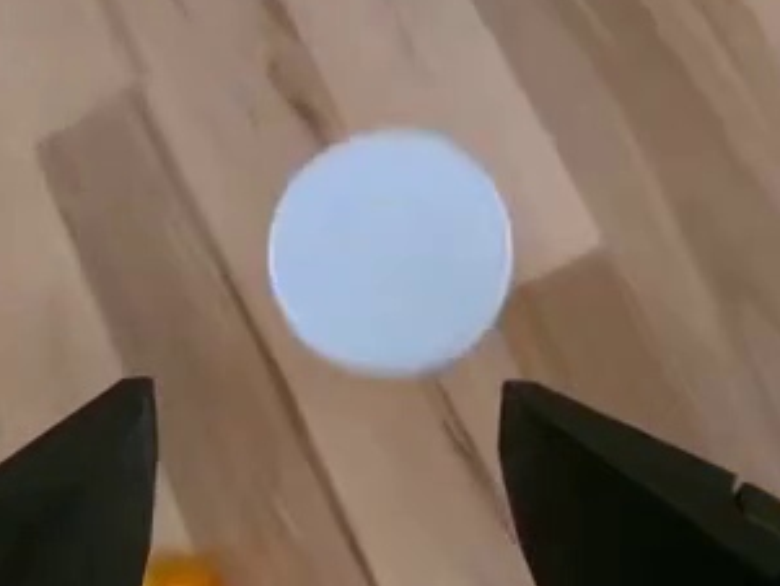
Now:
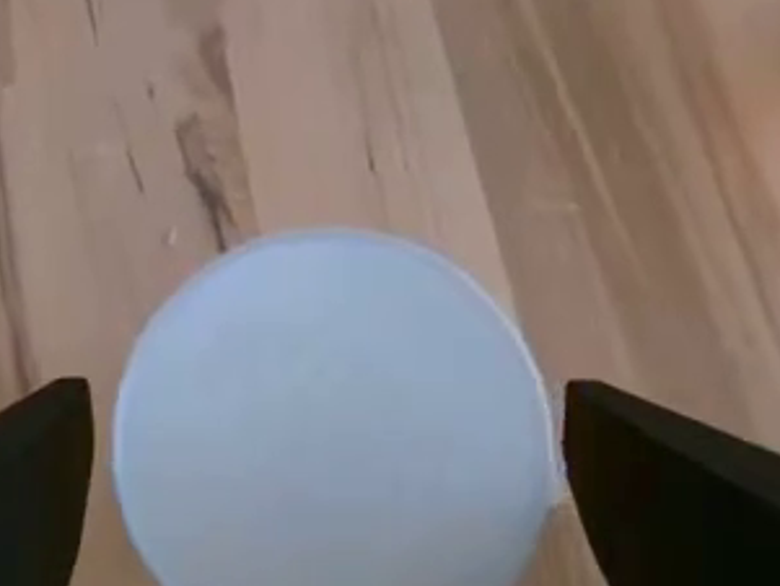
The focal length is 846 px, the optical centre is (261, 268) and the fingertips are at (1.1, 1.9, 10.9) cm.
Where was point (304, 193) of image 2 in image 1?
[369, 85]
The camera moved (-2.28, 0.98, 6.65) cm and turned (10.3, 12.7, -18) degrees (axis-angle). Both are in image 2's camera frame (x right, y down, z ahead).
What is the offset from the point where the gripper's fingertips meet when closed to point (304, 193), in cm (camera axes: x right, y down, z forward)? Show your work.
Same point in image 1: (369, 85)
Lens distortion: small
Corrected for the turn = (369, 85) rotated by (-10.3, -12.7, 18) degrees = (209, 251)
Parallax in x = 209 - 304 = -95 px
Pixels from centre = 209 - 261 = -52 px
Depth = (focal length * move right - pixels from centre * move ahead) / parallax = (846 * (-2.28) - (-52) * 6.65) / (-95) = (-1928.88 - (-345.8)) / (-95) = -1583.08 / (-95) = 16.7 cm
Right of the camera = (x - centre x) * depth / focal length = (304 - 261) * 16.7 / 846 = 0.8 cm
Down from the camera = (y - centre y) * depth / focal length = (193 - 268) * 16.7 / 846 = -1.5 cm
Offset = (right, down, depth) - fingertips = (0.8, -1.5, 16.7) - (1.1, 1.9, 10.9) = (-0.3, -3.4, 5.8) cm
Is that point where the fingertips would close? no
